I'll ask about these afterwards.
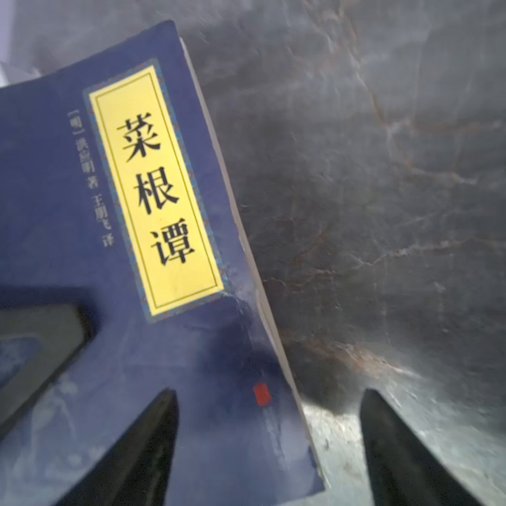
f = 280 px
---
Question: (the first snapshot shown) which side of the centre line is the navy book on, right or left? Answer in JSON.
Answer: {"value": "left"}

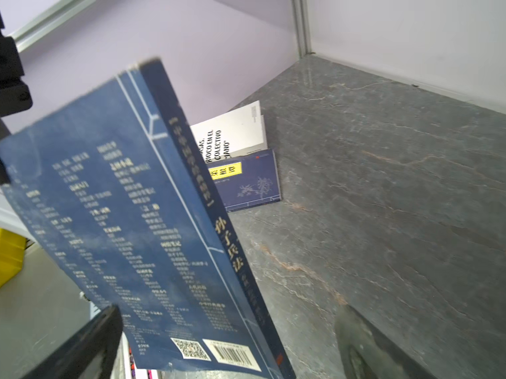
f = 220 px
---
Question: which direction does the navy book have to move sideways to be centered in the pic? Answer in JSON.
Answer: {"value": "right"}

